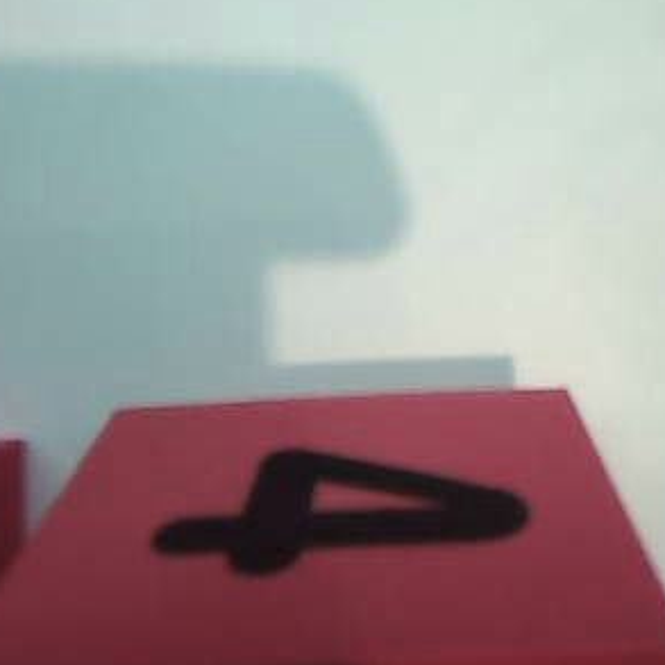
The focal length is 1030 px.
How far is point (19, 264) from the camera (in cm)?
13.6
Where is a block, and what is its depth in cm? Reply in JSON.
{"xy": [386, 588], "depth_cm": 7.7}
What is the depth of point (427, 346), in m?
0.138
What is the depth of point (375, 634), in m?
0.071
